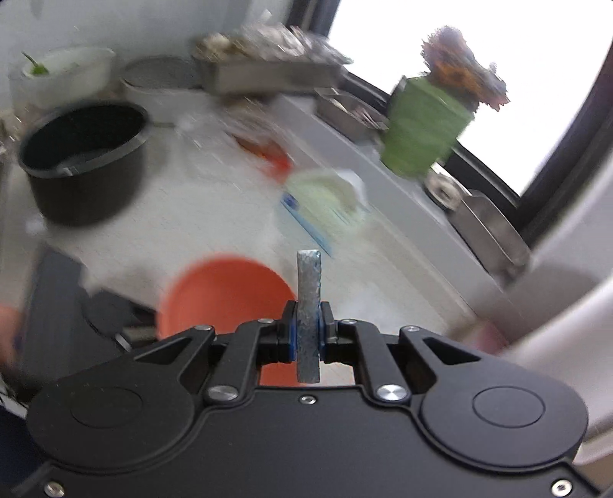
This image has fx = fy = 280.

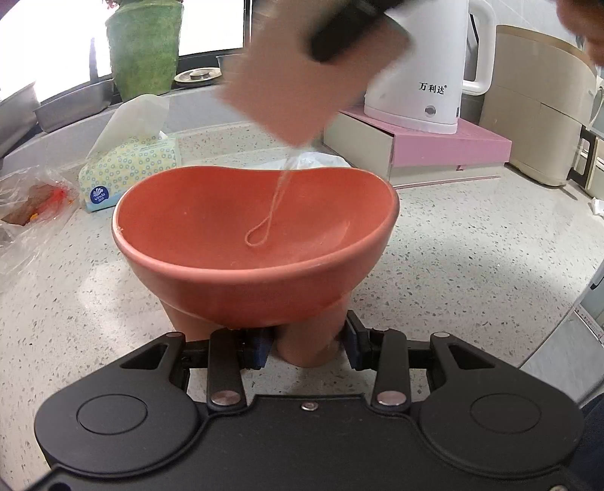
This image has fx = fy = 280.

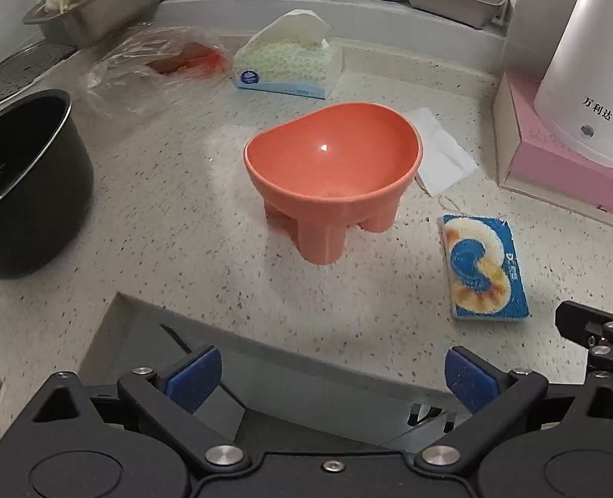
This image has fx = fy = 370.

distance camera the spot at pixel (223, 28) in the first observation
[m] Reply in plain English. The camera is separated from the spot at pixel (223, 28) in the first observation by 0.614 metres.
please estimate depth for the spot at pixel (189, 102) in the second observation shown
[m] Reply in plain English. The distance between the lens and the spot at pixel (189, 102) in the second observation shown is 0.336 metres.
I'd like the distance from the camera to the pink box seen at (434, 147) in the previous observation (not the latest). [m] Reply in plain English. Looking through the camera, the pink box seen at (434, 147) in the previous observation (not the latest) is about 0.299 metres away.
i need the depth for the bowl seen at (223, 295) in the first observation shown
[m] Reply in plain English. The camera sees the bowl seen at (223, 295) in the first observation shown at a depth of 0.267 metres.
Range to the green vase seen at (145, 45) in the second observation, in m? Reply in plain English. Relative to the camera, the green vase seen at (145, 45) in the second observation sits at a depth of 0.259 metres.
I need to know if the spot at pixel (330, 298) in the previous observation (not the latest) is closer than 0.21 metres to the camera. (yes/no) yes
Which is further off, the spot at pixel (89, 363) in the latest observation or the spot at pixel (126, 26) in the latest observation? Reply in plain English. Of the spot at pixel (89, 363) in the latest observation and the spot at pixel (126, 26) in the latest observation, the one with the larger depth is the spot at pixel (126, 26) in the latest observation.
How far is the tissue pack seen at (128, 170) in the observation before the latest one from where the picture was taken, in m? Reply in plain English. The tissue pack seen at (128, 170) in the observation before the latest one has a depth from the camera of 0.264 metres.
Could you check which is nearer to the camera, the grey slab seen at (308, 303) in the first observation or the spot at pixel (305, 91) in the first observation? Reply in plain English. Comparing the grey slab seen at (308, 303) in the first observation with the spot at pixel (305, 91) in the first observation, the nearer to the camera is the grey slab seen at (308, 303) in the first observation.
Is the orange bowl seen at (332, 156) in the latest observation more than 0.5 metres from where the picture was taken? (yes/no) no
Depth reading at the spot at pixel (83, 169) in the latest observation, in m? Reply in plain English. Measured from the camera, the spot at pixel (83, 169) in the latest observation is 0.326 metres away.
